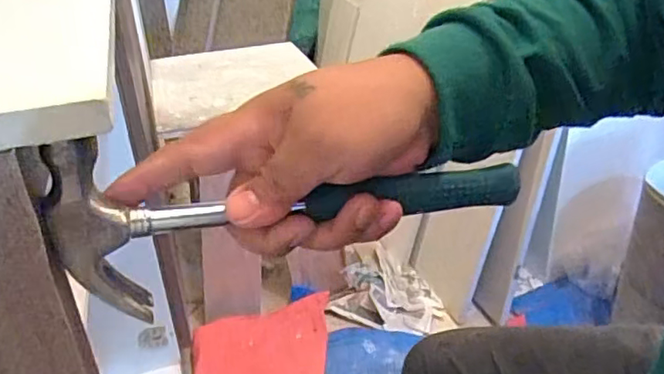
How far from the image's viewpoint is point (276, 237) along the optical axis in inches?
11.53

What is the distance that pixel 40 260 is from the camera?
0.862 ft

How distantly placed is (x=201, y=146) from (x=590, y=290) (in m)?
1.317

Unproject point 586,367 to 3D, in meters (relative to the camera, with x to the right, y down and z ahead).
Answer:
(0.236, 0.167, 0.545)

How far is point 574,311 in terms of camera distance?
1.374 m

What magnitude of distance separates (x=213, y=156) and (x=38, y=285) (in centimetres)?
9.8

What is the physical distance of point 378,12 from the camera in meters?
1.814

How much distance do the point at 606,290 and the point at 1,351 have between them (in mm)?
1378

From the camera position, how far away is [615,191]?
52.23 inches

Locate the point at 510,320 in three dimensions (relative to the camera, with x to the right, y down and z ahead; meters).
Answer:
(0.405, 0.301, 1.331)

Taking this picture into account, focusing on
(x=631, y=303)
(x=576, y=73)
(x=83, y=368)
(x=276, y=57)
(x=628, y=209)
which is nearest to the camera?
(x=83, y=368)

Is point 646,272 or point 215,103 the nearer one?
point 646,272

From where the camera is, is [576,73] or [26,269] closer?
[26,269]

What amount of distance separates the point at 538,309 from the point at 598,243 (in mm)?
207

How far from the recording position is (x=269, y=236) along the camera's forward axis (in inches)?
11.53

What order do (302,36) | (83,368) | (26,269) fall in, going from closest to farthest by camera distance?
(26,269) < (83,368) < (302,36)

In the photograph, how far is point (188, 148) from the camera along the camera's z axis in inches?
10.99

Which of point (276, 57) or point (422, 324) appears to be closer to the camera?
point (422, 324)

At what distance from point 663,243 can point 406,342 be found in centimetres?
55.9

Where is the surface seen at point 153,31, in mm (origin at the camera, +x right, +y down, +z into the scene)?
(-772, -672, 2541)

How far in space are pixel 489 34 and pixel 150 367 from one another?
994 millimetres

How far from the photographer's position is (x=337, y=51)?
74.51 inches

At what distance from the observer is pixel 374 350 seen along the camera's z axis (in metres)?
1.289
